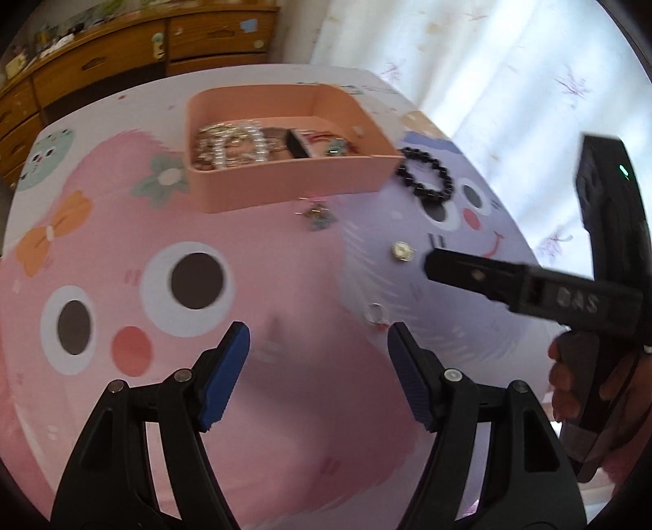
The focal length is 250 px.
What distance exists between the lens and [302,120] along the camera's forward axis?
268 millimetres

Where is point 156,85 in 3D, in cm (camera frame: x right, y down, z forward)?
(-24.9, -26.1, 25.2)

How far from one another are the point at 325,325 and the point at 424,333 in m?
0.085

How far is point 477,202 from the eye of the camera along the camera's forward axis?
0.304 meters

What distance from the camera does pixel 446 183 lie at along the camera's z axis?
11.06 inches

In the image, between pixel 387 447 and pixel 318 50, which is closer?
pixel 387 447

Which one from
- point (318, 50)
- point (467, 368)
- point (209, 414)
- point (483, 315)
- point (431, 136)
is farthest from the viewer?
point (318, 50)

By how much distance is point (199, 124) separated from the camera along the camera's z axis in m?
0.204

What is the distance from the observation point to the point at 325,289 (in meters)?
0.183

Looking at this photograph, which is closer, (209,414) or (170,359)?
(209,414)

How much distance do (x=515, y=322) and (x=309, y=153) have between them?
296 mm

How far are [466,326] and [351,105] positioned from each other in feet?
0.853

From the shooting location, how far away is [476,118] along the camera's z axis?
1.014 ft

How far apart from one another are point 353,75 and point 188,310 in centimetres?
48.8

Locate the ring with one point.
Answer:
(376, 315)

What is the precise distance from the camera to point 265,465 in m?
0.115

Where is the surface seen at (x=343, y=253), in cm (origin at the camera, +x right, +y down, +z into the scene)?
(1.9, -0.2, 20.1)

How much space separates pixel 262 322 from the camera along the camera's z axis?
0.159m
